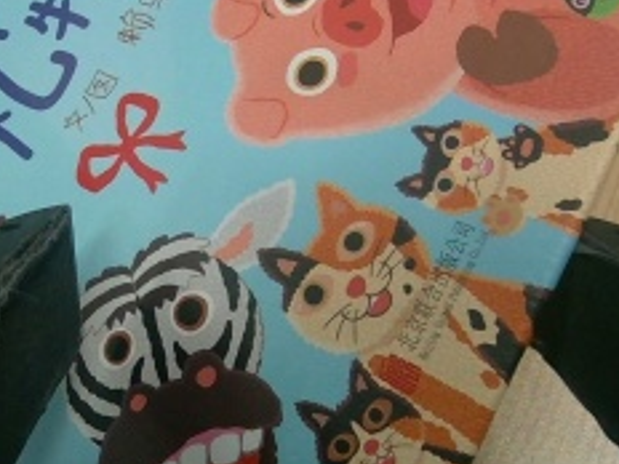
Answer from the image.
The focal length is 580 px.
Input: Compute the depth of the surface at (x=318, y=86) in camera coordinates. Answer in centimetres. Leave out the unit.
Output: 10.5
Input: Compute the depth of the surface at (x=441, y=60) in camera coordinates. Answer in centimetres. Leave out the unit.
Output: 9.0
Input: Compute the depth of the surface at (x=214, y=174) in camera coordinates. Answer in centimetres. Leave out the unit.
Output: 10.5
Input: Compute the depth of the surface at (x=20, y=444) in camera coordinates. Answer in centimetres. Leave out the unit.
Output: 7.3
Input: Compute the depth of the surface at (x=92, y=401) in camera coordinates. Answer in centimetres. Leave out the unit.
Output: 9.7
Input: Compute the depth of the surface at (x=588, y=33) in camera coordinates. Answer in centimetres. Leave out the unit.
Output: 8.7
